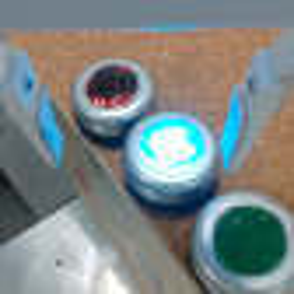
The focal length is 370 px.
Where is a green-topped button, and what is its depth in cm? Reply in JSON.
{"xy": [250, 239], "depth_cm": 21.7}
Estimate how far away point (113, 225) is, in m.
0.491
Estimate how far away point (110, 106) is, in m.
0.280
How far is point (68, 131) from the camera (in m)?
0.370
